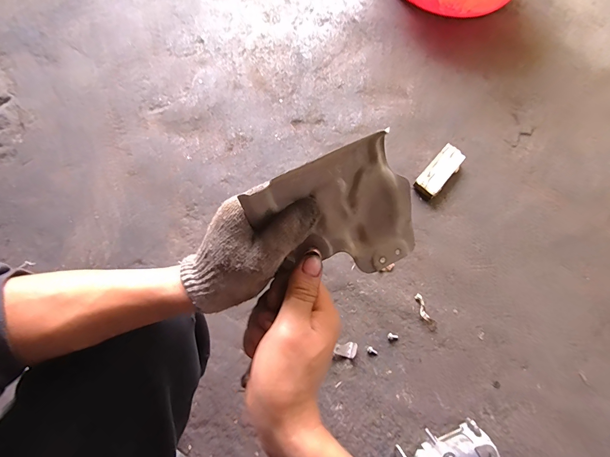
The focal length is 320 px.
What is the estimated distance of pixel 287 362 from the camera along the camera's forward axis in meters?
0.209

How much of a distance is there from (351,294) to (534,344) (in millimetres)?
417

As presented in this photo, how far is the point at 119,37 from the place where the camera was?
0.959 metres

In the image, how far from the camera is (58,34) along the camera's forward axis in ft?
3.057

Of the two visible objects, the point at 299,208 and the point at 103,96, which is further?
the point at 103,96

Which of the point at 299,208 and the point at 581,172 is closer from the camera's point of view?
the point at 299,208

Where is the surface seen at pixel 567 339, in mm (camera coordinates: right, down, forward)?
(585, 247, 706)

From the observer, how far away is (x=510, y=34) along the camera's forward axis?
1001 millimetres

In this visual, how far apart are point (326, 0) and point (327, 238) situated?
1.084 metres

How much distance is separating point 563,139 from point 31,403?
121.5 centimetres

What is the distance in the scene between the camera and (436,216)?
0.798m

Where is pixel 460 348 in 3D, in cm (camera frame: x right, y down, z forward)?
(34.1, 26.3, 69.7)

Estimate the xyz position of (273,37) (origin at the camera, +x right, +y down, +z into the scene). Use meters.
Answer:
(-0.097, -0.586, 0.970)

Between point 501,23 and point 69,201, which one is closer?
point 69,201

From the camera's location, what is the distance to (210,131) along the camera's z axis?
0.858m

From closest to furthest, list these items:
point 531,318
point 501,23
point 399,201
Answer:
1. point 399,201
2. point 531,318
3. point 501,23

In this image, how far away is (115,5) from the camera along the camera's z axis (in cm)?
100.7

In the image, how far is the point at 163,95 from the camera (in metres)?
0.883

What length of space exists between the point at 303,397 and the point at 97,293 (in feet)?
0.600

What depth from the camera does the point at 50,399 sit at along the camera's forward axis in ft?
1.094

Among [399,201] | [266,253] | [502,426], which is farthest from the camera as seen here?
[502,426]

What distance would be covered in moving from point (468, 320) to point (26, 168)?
113.0 cm

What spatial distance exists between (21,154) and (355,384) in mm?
992
